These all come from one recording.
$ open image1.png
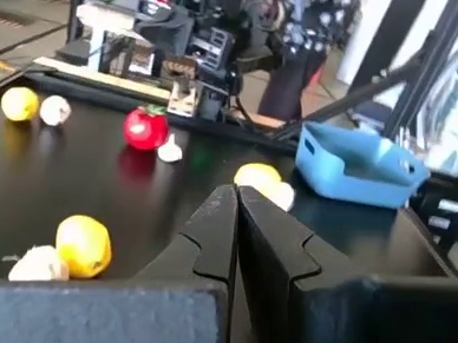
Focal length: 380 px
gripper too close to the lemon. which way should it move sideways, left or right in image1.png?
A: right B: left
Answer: A
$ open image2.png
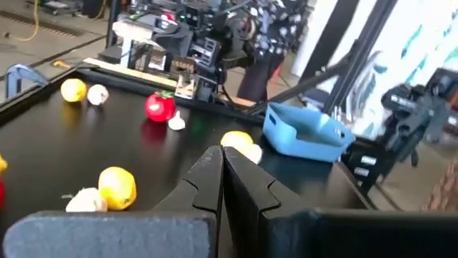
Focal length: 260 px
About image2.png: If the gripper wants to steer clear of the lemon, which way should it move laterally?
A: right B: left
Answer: A
